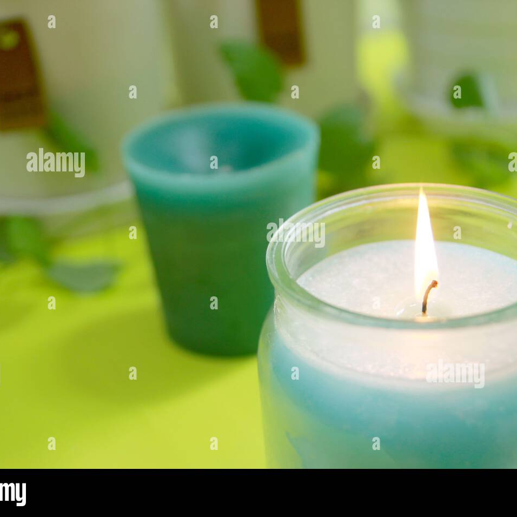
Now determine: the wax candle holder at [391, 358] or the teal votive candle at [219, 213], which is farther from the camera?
The teal votive candle.

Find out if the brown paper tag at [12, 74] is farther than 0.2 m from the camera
Yes.

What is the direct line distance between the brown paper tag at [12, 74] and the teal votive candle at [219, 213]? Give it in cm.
10.9 cm.

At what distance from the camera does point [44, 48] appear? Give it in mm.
409 mm.

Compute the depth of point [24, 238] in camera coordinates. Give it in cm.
40.1 cm.

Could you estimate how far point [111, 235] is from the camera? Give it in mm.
441 mm.

